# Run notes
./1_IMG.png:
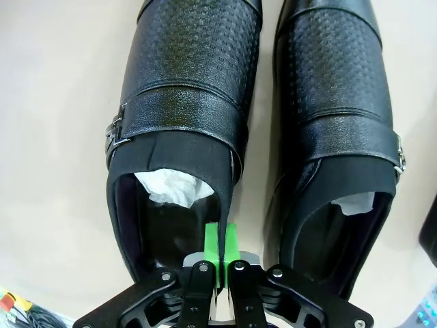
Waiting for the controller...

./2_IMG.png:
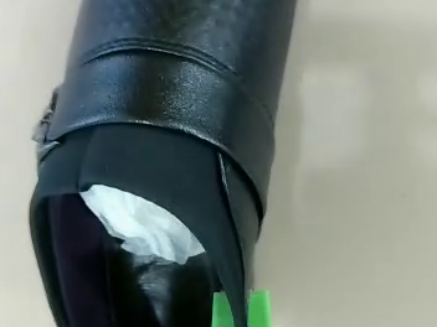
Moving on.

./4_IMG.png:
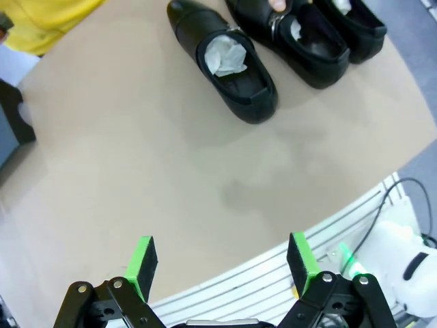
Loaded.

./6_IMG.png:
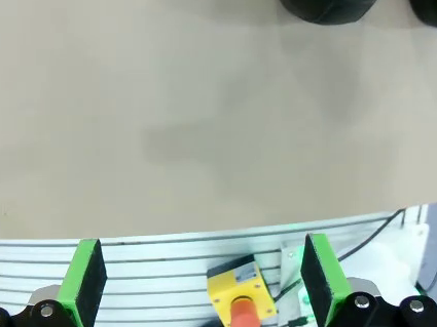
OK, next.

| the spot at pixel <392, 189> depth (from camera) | 13.7 in |
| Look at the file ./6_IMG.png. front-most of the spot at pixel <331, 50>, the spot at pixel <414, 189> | the spot at pixel <331, 50> |
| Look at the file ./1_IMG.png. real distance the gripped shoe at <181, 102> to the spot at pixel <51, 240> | 9.8 in |
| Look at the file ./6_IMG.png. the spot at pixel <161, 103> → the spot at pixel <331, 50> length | 5.9 in |
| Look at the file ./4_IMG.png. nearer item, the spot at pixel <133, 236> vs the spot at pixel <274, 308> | the spot at pixel <133, 236> |
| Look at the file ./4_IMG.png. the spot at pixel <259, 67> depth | 11.9 in |
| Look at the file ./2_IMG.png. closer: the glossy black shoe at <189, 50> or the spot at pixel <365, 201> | the glossy black shoe at <189, 50> |
